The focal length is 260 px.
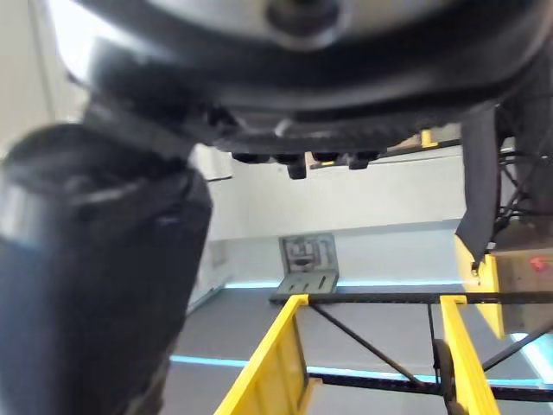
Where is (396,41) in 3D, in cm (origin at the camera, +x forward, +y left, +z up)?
(4.7, -2.1, 3.1)

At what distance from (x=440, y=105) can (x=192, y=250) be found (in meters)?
0.064

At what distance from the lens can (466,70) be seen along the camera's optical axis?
51 mm

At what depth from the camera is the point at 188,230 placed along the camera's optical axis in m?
0.061

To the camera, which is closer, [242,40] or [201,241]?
[242,40]

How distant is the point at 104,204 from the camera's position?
43 millimetres

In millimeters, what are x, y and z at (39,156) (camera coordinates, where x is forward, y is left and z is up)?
(40, 38, 9)

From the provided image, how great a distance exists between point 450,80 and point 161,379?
94mm

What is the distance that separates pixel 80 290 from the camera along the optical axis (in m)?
0.046

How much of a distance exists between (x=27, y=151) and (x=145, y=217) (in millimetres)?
20

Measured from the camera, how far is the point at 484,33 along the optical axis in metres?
0.047

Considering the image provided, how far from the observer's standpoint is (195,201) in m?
0.060

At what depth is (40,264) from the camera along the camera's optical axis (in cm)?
4.3

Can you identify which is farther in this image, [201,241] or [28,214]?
[201,241]

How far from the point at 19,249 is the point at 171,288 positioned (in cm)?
2.8

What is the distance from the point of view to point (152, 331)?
5.8cm

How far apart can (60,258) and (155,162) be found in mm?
23

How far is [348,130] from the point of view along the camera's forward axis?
0.063m

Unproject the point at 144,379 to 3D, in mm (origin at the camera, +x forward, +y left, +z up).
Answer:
(58, 31, -37)
